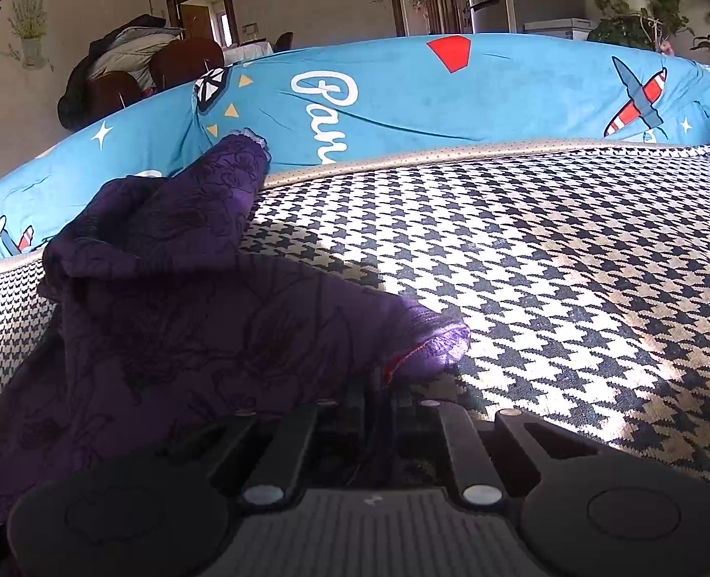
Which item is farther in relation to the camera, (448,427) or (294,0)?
(294,0)

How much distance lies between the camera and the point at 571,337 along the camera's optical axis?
17.3 cm

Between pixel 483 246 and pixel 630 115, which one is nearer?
pixel 483 246

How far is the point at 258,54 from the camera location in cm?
161.9

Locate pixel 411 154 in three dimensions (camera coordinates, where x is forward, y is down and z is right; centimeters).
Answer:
(43.5, -16.5, 6.8)

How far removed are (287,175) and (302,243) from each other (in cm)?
17.6

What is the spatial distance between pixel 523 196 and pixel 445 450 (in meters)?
0.302

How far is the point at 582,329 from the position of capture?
175mm

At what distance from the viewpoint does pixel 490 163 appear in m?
0.396

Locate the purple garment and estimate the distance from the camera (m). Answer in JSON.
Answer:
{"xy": [194, 310], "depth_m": 0.200}

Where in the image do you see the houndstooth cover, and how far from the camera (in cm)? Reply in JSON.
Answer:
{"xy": [544, 260], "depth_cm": 23.2}

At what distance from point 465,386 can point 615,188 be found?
29.4cm

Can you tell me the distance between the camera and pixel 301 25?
128.09 inches

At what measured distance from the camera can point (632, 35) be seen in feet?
3.222

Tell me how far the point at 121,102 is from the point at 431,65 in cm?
159.6

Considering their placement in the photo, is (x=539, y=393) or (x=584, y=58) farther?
(x=584, y=58)

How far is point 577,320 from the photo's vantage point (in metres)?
0.182

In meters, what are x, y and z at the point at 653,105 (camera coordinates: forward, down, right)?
(0.389, -0.294, 0.462)

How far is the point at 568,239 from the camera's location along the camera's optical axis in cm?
25.1
